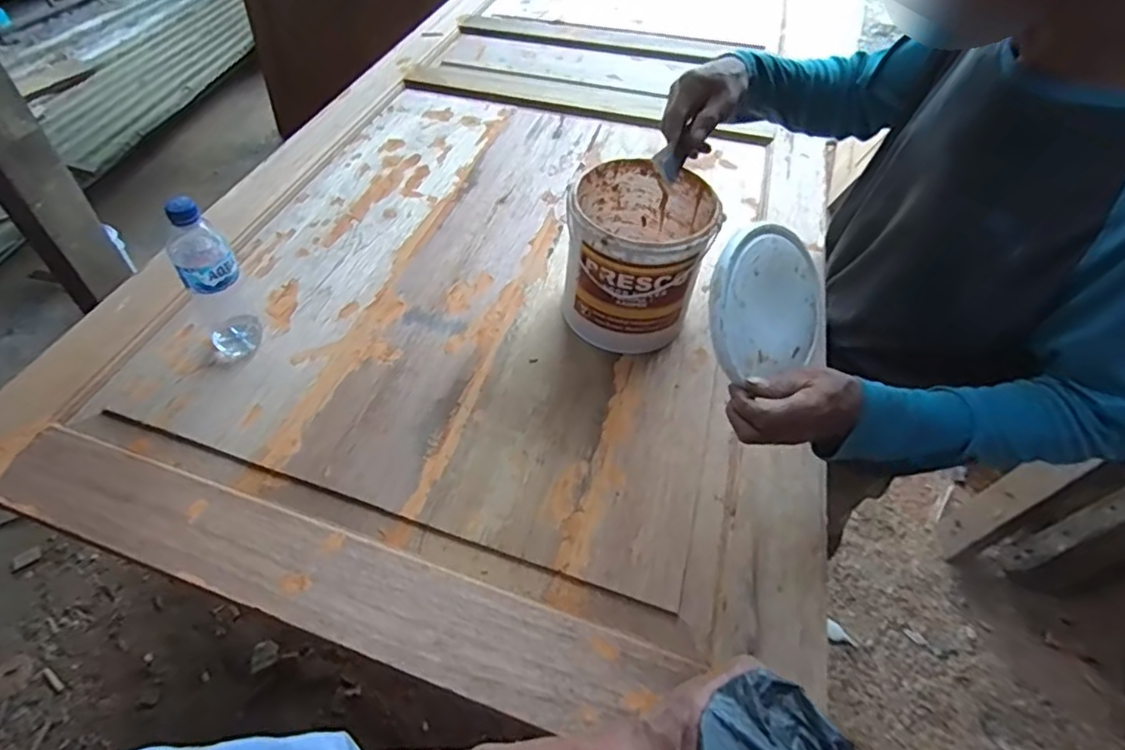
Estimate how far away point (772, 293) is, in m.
0.603
